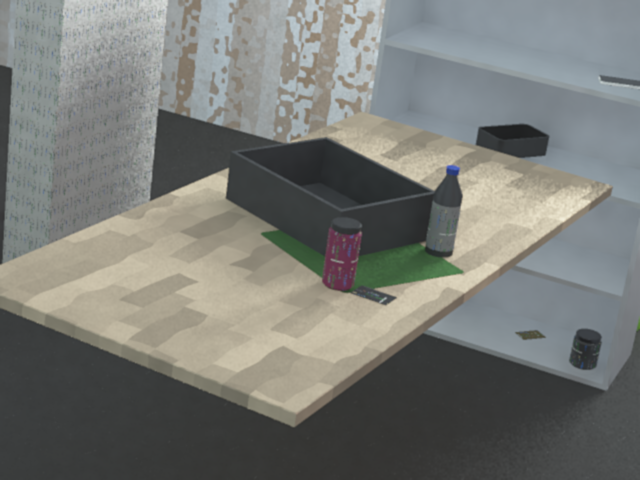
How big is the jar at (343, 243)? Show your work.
True size ≈ 15.5 cm
Opposite edges: (336, 290), (347, 218)
Size in the image = √((347 - 336)² + (290 - 218)²) = 73 px
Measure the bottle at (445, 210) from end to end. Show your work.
True size ≈ 21.4 cm
Opposite edges: (438, 256), (453, 165)
Size in the image = √((453 - 438)² + (256 - 165)²) = 92 px
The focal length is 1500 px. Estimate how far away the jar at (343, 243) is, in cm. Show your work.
Distance = focal length · true size / size in the image = 1500 · 15.5 / 73 = 318.5 cm
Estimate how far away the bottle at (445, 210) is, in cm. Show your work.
Distance = focal length · true size / size in the image = 1500 · 21.4 / 92 = 348.9 cm
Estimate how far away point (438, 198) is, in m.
3.38
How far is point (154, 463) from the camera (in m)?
3.80
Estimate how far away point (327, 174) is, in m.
3.74
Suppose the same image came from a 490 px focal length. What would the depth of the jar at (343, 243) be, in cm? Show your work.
Distance = focal length · true size / size in the image = 490 · 15.5 / 73 = 104.0 cm
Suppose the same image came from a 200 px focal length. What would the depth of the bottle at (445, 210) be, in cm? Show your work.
Distance = focal length · true size / size in the image = 200 · 21.4 / 92 = 46.5 cm
